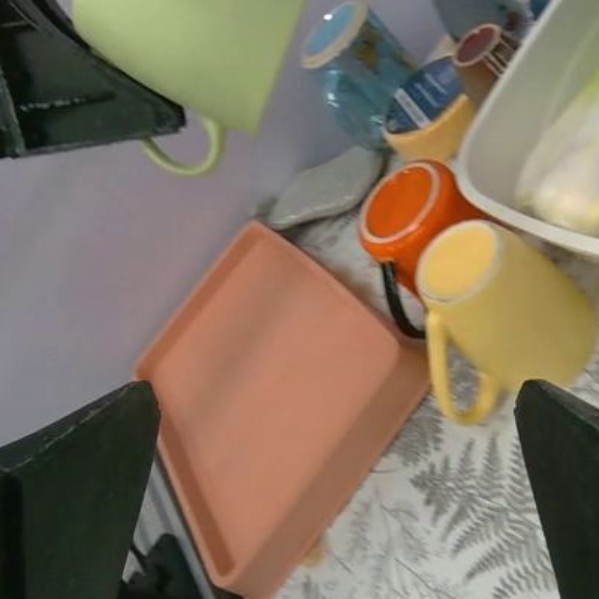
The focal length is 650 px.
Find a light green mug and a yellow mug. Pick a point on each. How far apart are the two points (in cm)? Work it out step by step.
Light green mug: at (186, 12), depth ≈ 30.2 cm
Yellow mug: at (512, 312), depth ≈ 36.1 cm
Gap across the image ≈ 21.9 cm
Depth gap = 36.1 − 30.2 = 5.9 cm
Total distance = √(gap across the image² + depth gap²) = √(21.9² + 5.9²) = 22.7 cm
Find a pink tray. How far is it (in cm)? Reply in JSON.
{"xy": [283, 372], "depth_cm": 58.0}
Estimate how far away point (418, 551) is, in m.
0.415
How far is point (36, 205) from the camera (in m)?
0.636
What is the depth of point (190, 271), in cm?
73.8
